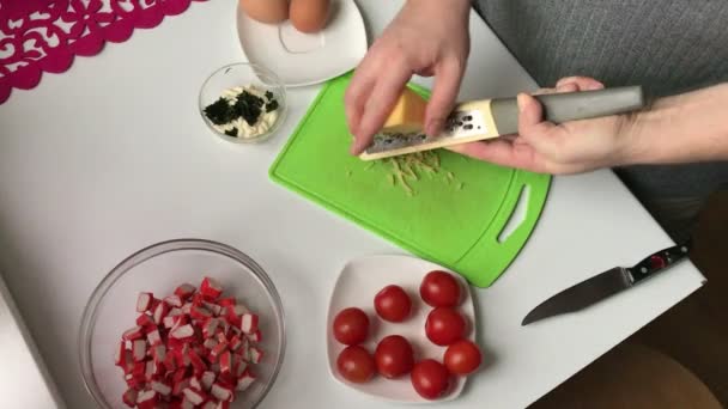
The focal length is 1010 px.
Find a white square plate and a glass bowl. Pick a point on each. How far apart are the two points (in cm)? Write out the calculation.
White square plate: at (411, 329), depth ≈ 99.1 cm
Glass bowl: at (243, 79), depth ≈ 106.5 cm
Gap in the image plane ≈ 30.7 cm
Depth gap = 106.5 - 99.1 = 7.4 cm
Distance = sqrt(gap in the image plane^2 + depth gap^2) = sqrt(30.7^2 + 7.4^2) = 31.6 cm
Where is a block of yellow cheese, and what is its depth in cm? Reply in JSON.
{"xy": [406, 114], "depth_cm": 97.1}
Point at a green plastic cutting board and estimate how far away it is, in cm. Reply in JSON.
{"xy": [423, 212], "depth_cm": 103.3}
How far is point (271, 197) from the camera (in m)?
1.027
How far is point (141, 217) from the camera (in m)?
1.008
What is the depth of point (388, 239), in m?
1.019
